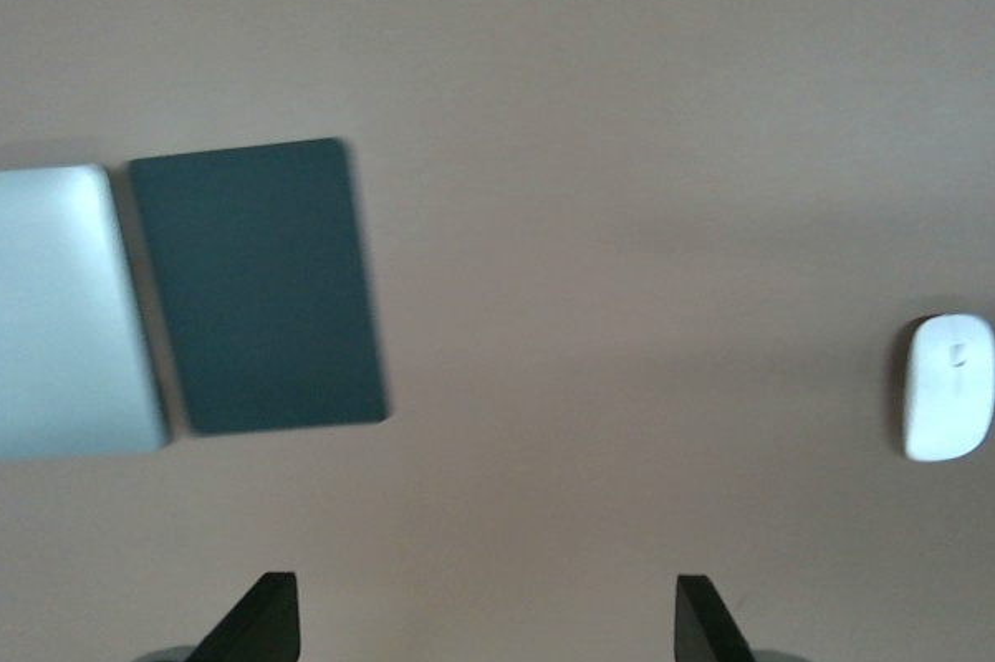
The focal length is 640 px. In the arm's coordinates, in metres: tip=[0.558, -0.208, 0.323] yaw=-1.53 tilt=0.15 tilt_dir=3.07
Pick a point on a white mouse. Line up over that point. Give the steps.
White mouse: pixel (954, 359)
Going straight down, the gripper lands at: (519, 347)
Offset right in the picture ≈ 0.308 m
Offset up in the picture ≈ -0.011 m
Picture right, in the arm's axes = (cos(yaw), sin(yaw)) = (cos(-1.53), sin(-1.53)) = (0.041, -0.999)
Picture up, in the arm's axes = (-sin(yaw), cos(yaw)) = (0.999, 0.041)
Move = offset right * picture right + offset up * picture up = 0.308 * (0.041, -0.999) + (-0.011) * (0.999, 0.041) = (0.002, -0.308) m
New position = tip + move = (0.558, -0.208) + (0.002, -0.308) = (0.560, -0.516) m
Length of the move = sqrt(0.002^2 + (-0.308)^2) = 0.308 m
Lined up to begin with (within 0.02 m)? 0.308 >= 0.02, so no
